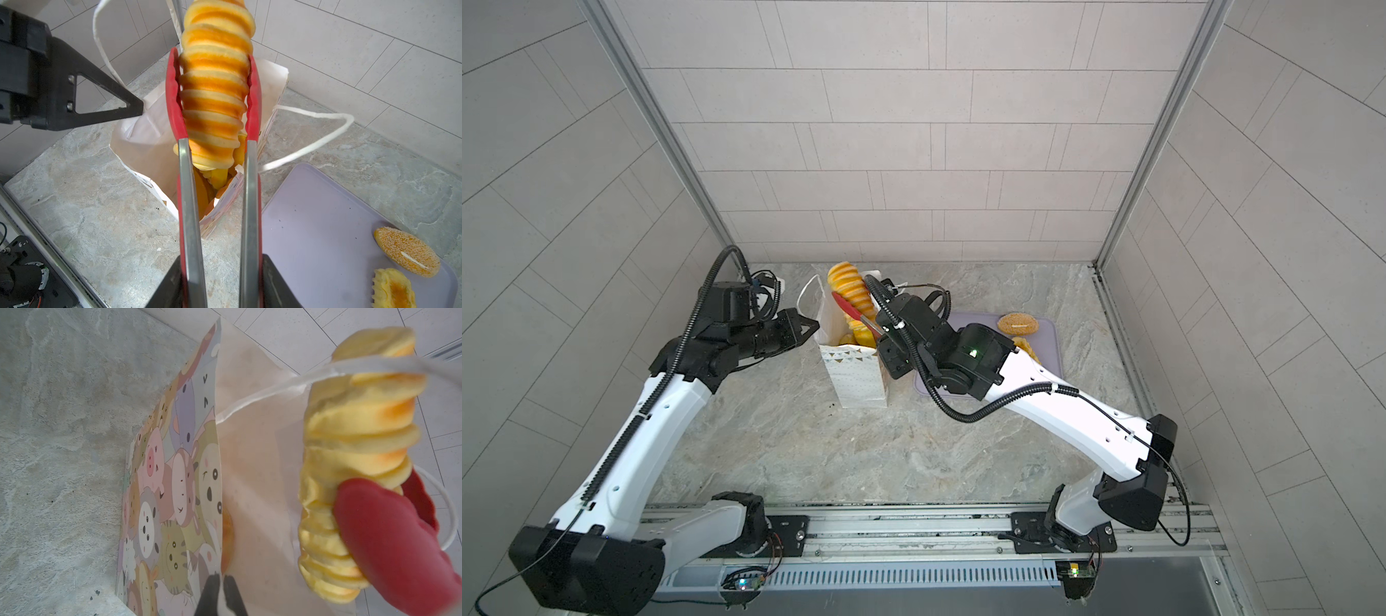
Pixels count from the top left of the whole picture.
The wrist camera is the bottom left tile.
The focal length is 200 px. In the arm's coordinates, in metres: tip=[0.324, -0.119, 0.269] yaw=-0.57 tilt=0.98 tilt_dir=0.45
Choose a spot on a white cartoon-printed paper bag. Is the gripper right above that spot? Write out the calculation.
White cartoon-printed paper bag: pixel (177, 482)
Spot straight below the gripper: (188, 575)
Gap right in the image ≈ 0.000 m
Gap up in the image ≈ 0.057 m
Image right, in the arm's axes = (cos(yaw), sin(yaw)) = (cos(-0.57), sin(-0.57)) = (0.842, -0.540)
Image up, in the arm's axes = (-sin(yaw), cos(yaw)) = (0.540, 0.842)
Move = gap right × image right + gap up × image up = 0.000 × (0.842, -0.540) + 0.057 × (0.540, 0.842) = (0.031, 0.048) m
Goal = tip + move = (0.324, -0.119) + (0.031, 0.048) = (0.355, -0.071) m
Length of the move = √(0.031² + 0.048²) = 0.057 m
Lined up (within 0.02 m)? 0.057 ≥ 0.02, so no
